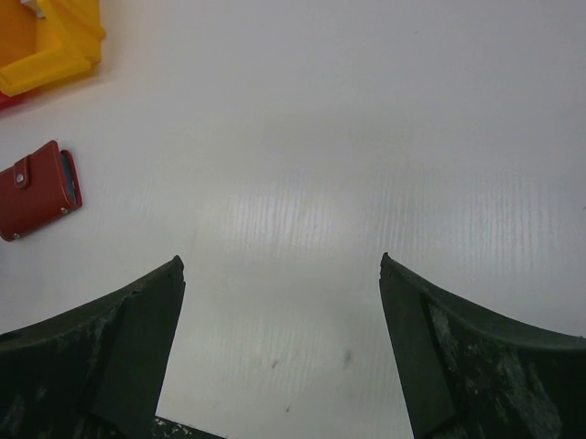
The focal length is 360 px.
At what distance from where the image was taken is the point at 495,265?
0.254 m

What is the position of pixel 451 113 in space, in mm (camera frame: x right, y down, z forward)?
(121, -84, 277)

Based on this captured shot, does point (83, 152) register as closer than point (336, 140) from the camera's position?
No

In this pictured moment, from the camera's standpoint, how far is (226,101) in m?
0.345

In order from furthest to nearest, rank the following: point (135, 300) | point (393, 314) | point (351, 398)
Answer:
point (351, 398)
point (393, 314)
point (135, 300)

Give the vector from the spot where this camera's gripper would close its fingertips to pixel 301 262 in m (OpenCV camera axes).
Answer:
(0.011, 0.015, 0.151)

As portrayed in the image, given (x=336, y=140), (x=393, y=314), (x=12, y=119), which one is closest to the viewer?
(x=393, y=314)

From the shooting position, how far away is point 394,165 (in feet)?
0.939

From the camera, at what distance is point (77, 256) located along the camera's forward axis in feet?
1.245

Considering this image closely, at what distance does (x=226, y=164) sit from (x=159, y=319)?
0.231 meters

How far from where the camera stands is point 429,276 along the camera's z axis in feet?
0.875

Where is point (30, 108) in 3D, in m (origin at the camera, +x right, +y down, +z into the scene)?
(-0.324, -0.139, 0.435)

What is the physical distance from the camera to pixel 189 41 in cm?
37.0

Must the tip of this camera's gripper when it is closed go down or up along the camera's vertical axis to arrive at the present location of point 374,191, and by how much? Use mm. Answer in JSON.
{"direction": "up", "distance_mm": 44}

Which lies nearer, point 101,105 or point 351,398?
point 351,398

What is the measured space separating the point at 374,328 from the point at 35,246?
0.381 meters

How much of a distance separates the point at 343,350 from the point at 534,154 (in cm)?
20.2

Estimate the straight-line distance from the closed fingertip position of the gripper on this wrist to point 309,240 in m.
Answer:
0.152

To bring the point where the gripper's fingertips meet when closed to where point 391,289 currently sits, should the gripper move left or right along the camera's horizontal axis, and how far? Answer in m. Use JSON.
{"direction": "right", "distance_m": 0.042}

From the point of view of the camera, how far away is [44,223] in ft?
1.297

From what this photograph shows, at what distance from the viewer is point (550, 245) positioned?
244 millimetres

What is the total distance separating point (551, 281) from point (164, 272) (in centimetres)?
24.9

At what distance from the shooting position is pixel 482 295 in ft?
0.832

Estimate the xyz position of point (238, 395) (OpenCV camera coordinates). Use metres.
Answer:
(-0.048, 0.147, 0.302)

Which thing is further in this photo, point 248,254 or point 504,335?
point 248,254

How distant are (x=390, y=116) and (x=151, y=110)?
0.800 ft

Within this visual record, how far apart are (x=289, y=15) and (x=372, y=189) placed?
0.188 meters
